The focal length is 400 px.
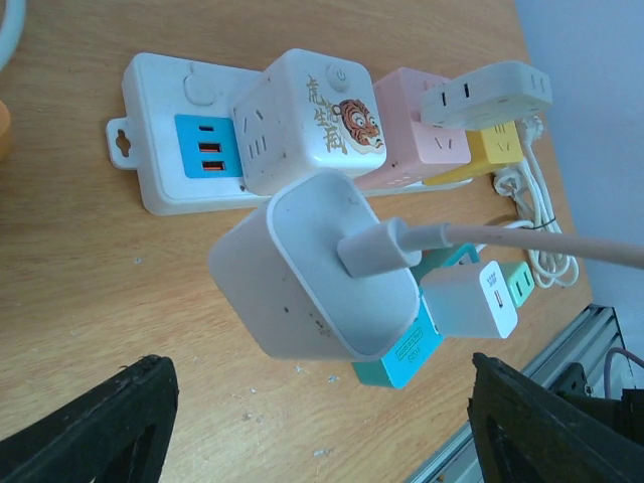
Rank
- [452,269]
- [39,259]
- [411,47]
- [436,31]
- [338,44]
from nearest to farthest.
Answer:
[39,259] → [452,269] → [338,44] → [411,47] → [436,31]

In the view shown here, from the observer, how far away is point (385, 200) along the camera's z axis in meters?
0.336

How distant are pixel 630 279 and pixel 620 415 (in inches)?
12.88

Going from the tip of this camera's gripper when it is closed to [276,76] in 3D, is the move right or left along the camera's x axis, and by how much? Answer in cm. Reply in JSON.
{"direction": "left", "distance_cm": 2.0}

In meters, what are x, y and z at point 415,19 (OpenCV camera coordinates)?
(0.103, -0.235, 0.420)

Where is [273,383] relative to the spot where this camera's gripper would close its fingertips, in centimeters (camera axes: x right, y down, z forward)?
(-2.8, 5.4, 14.2)

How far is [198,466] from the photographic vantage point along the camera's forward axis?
0.202m

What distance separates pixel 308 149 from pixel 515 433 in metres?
0.131

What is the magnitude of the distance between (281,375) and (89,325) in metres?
0.112

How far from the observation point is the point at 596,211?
63.4 cm

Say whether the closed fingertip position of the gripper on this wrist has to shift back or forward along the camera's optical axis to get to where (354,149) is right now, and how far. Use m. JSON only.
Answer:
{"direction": "forward", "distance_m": 0.093}

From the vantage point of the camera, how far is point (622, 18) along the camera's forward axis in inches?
22.66

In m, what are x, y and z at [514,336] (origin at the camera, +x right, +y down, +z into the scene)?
(0.218, 0.109, 0.436)

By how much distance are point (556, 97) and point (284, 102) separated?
25.47 inches

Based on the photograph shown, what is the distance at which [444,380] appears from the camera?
13.49 inches

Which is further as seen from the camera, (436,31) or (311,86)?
(436,31)

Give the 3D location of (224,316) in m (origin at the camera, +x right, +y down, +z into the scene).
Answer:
(-0.054, 0.045, 0.226)

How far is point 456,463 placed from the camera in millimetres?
336

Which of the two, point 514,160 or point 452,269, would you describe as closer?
point 452,269

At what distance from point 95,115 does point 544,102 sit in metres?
0.235

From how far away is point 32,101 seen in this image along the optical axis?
184 millimetres

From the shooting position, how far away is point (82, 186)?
19.1 cm

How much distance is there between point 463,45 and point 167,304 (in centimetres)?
46.6

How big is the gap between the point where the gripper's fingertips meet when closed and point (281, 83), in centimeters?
13.3

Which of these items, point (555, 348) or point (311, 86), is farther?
point (555, 348)

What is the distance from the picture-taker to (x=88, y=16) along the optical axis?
0.679ft

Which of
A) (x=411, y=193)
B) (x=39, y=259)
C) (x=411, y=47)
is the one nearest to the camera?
(x=39, y=259)
